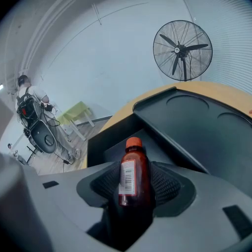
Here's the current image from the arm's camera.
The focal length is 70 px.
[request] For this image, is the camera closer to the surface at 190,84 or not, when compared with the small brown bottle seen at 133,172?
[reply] No.
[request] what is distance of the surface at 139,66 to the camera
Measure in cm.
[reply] It's roughly 103.5 cm from the lens.
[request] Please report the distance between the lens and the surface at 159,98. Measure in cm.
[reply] It's about 16.2 cm away.
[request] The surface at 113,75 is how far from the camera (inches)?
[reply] It's about 47.9 in away.
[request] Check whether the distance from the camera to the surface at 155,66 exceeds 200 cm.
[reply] No.
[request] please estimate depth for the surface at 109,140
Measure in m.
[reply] The camera is 0.182 m from the surface at 109,140.
